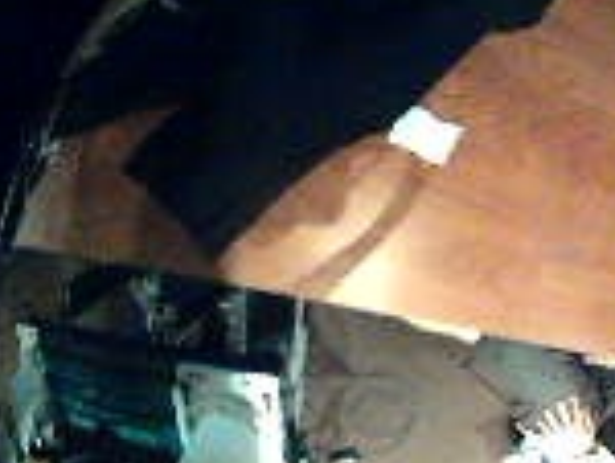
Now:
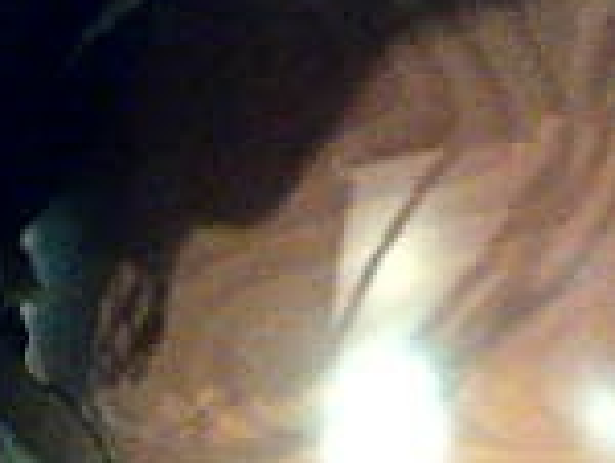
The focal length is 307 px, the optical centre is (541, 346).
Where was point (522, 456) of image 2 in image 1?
[540, 180]
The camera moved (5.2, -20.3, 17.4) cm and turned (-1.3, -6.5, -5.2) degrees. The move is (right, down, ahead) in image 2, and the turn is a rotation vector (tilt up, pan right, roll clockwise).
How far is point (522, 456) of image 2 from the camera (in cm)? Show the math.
In image 1: (540, 180)
Lens distortion: too large to triangulate
Depth by eye: about 9.7 cm
